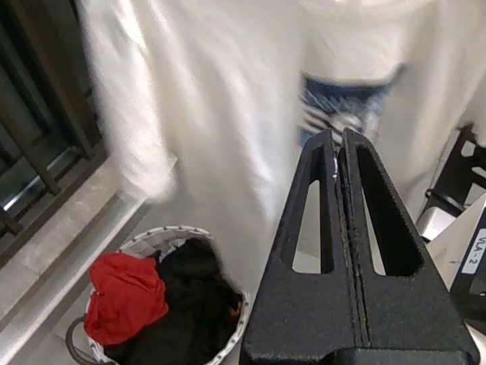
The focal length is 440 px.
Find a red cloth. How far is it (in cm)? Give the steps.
Position in the image: (125, 298)
Endpoints: (123, 341), (132, 256)
Apparent size = sqrt((132 - 123)^2 + (341 - 256)^2) = 85 px
True size: about 18.1 cm
Depth = focal length * true size / apparent size = 440 * 18.1 / 85 = 93.7 cm
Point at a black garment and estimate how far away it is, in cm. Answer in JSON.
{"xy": [190, 311], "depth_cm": 100.4}
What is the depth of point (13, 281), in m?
1.083
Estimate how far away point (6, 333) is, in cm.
108.2
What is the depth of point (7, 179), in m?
1.040
